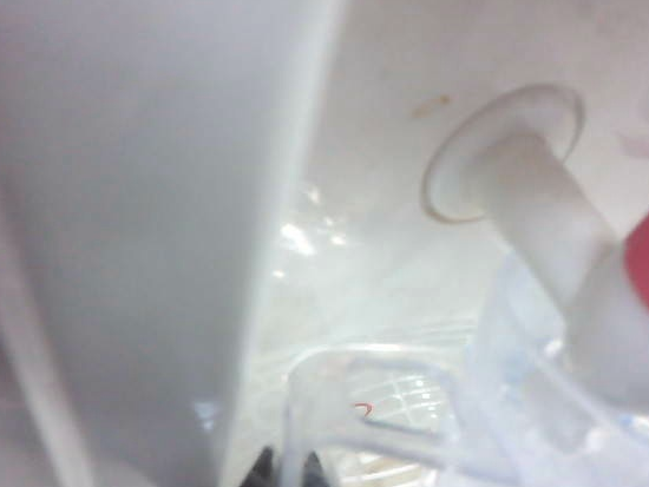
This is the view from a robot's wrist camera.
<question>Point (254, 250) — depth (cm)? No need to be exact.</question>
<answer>7 cm.</answer>
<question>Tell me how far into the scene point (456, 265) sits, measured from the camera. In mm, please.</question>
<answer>126 mm.</answer>
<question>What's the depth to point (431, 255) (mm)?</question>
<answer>118 mm.</answer>
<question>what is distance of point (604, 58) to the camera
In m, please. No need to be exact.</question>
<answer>0.09 m.</answer>
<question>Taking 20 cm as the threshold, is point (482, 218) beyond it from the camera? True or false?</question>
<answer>False.</answer>
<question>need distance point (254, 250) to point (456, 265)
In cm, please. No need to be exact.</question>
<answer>7 cm.</answer>
